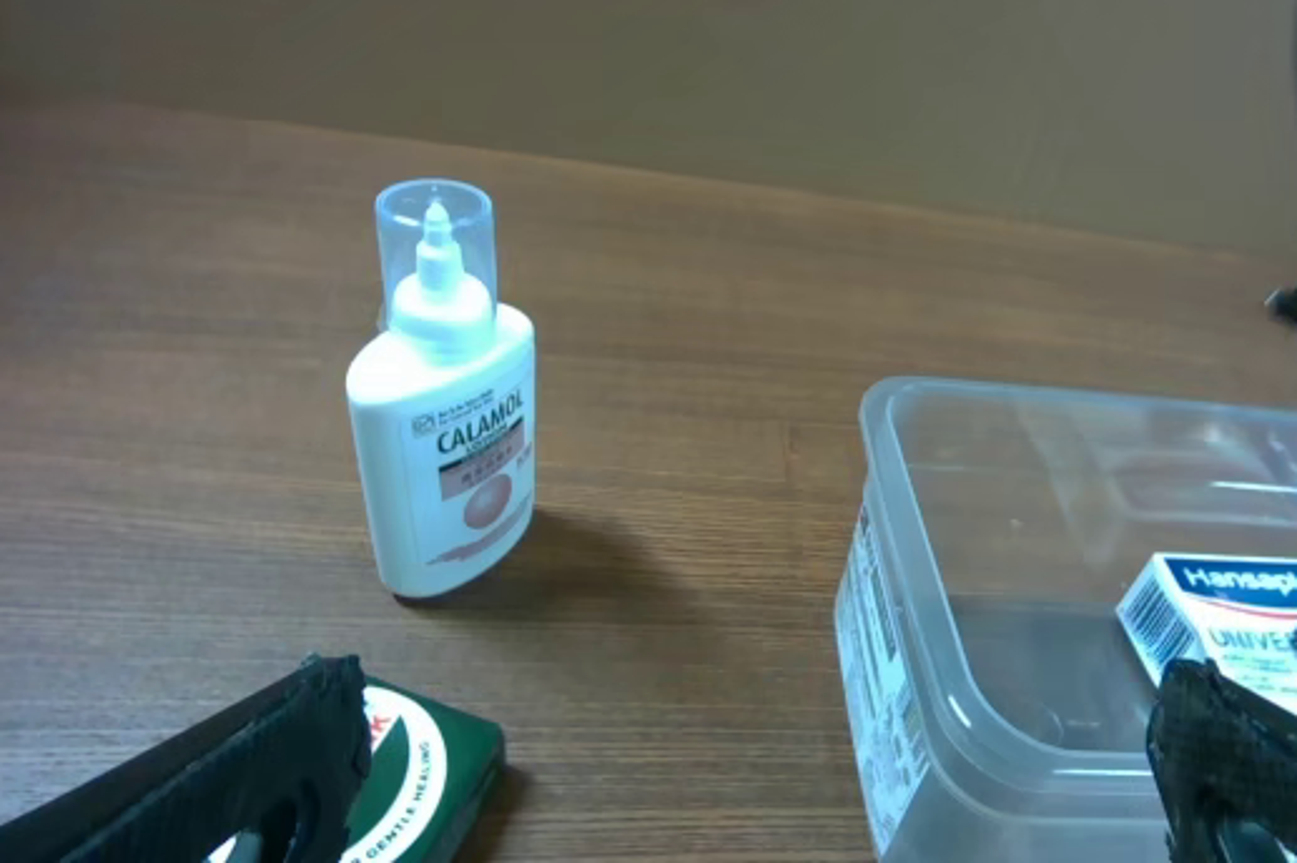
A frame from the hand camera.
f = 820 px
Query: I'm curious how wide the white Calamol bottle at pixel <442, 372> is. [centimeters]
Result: 5
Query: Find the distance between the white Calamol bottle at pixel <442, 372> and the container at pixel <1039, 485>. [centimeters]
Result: 20
